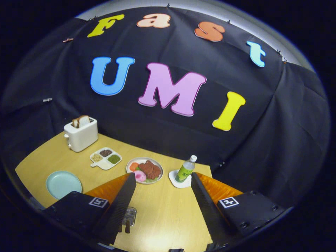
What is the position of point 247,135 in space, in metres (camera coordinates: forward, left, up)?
(0.693, -0.583, -0.074)

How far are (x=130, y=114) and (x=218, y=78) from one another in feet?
1.850

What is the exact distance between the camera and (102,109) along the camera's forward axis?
65.5 centimetres

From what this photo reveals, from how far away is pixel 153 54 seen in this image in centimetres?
48.7

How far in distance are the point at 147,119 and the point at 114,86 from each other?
1.006ft

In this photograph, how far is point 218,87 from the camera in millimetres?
559

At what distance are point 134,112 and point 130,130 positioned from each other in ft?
0.504

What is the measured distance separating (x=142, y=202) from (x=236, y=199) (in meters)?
0.462

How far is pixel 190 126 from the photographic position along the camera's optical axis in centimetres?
68.0

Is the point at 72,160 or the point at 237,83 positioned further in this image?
the point at 237,83

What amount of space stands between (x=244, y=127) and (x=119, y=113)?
0.830 m

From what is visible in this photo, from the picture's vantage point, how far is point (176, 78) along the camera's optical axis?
21.65 inches

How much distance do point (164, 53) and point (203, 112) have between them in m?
0.437

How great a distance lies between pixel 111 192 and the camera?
8.6cm

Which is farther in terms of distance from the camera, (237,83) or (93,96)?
(93,96)

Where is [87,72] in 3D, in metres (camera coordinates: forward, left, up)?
(0.517, 0.509, 0.402)

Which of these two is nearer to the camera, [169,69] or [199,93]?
[169,69]

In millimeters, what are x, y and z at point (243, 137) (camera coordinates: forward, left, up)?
(699, -543, -88)

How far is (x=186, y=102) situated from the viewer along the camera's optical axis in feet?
2.008

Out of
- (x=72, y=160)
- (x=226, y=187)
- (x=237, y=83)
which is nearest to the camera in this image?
(x=226, y=187)

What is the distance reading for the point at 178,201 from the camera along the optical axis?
41.6cm

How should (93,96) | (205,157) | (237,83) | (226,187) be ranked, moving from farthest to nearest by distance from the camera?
1. (205,157)
2. (93,96)
3. (237,83)
4. (226,187)

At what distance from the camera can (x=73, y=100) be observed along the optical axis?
2.029ft
